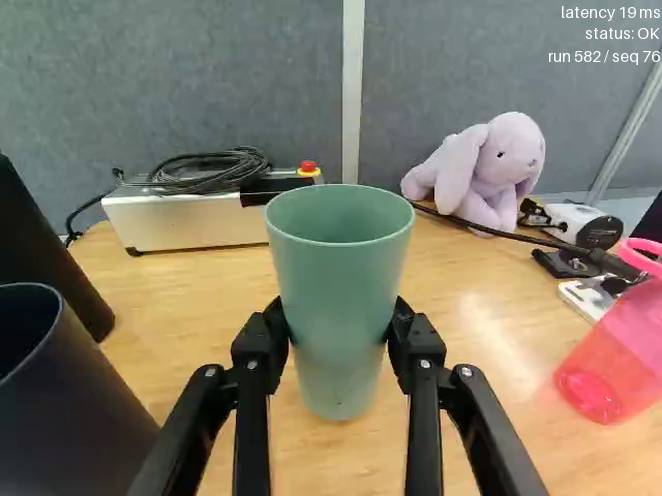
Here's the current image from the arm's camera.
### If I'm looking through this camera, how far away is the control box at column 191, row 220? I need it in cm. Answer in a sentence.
From where the picture was taken, the control box at column 191, row 220 is about 39.6 cm away.

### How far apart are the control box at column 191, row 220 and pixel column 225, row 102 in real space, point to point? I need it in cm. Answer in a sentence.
The Euclidean distance from the control box at column 191, row 220 to pixel column 225, row 102 measures 26.9 cm.

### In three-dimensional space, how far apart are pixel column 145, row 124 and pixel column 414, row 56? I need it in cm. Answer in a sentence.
A straight line from pixel column 145, row 124 to pixel column 414, row 56 would be 56.7 cm long.

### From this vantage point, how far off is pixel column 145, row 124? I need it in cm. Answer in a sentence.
The depth at pixel column 145, row 124 is 48.4 cm.

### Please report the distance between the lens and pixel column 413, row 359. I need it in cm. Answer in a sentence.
The image puts pixel column 413, row 359 at a depth of 12.6 cm.

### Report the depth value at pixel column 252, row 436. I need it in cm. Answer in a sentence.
In this image, the depth of pixel column 252, row 436 is roughly 9.2 cm.

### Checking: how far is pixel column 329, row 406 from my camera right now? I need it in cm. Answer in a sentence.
Pixel column 329, row 406 lies at roughly 17.6 cm from the camera.

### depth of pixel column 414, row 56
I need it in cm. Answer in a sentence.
The estimated depth of pixel column 414, row 56 from the camera is 51.1 cm.

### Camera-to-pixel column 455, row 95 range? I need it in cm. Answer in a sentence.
From the lens, pixel column 455, row 95 is about 57.1 cm away.

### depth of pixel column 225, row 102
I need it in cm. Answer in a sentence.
The camera is separated from pixel column 225, row 102 by 48.9 cm.

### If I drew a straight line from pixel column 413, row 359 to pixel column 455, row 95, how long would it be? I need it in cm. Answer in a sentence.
The actual distance between pixel column 413, row 359 and pixel column 455, row 95 is close to 66.2 cm.

